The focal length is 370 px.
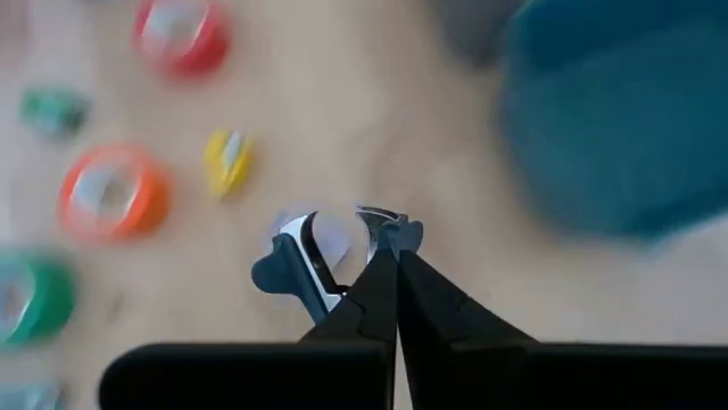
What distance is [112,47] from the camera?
0.964ft

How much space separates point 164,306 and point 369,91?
20.9 cm

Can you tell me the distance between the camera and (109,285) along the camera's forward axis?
0.25 m

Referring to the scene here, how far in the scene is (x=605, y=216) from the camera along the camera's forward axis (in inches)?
9.57

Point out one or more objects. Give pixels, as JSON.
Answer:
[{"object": "white remover", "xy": [298, 264]}]

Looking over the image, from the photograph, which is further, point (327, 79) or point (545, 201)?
point (327, 79)

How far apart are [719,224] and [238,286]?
325mm

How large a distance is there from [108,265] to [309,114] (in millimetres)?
177

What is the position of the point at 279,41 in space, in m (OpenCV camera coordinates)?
(-0.064, -0.126, 0.288)

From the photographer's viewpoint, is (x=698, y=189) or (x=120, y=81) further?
(x=120, y=81)

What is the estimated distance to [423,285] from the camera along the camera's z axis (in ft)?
0.27

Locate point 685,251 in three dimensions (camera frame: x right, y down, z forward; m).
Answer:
(0.214, 0.031, 0.242)

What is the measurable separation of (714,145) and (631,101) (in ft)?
0.20

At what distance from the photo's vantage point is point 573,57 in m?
0.26

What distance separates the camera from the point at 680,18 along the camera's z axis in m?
0.26

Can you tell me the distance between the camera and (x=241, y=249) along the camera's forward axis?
25.5 cm

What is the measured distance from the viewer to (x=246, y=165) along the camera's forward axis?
26.8cm
